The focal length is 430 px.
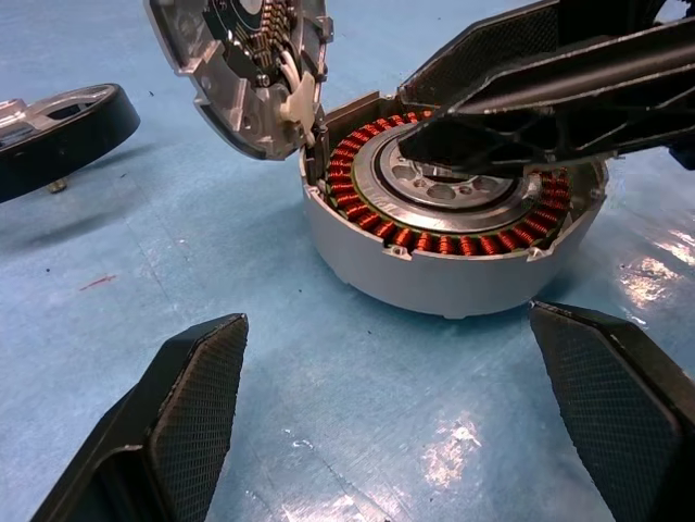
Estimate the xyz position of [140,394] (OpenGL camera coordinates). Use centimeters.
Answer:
(-3.3, -2.1, -6.8)

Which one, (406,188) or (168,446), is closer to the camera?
(168,446)

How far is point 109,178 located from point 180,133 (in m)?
0.041

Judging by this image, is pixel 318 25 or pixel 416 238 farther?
pixel 318 25

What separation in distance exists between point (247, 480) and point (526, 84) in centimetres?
10.7

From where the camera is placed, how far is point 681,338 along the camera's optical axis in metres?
0.122

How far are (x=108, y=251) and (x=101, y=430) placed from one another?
10.7 cm

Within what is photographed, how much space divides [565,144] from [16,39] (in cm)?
33.9

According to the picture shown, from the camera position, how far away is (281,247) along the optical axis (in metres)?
0.153

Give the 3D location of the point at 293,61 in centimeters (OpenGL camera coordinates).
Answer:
(-1.6, 6.0, -12.7)

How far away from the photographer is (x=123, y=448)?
2.31 inches

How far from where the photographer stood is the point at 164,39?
77 millimetres

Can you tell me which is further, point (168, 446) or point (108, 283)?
point (108, 283)

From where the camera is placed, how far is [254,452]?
0.104 metres

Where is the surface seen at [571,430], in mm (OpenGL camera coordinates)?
(46, -35, -87)

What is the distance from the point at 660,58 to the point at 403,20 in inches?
9.88

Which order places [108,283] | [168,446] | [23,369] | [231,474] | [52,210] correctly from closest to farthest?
[168,446]
[231,474]
[23,369]
[108,283]
[52,210]

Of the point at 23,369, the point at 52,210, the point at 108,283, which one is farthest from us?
the point at 52,210

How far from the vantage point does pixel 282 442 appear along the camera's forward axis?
106 millimetres

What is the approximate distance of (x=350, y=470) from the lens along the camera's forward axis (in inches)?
3.99

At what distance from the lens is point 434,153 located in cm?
11.0

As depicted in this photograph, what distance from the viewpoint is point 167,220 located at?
0.537 feet

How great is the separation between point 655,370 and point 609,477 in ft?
0.073
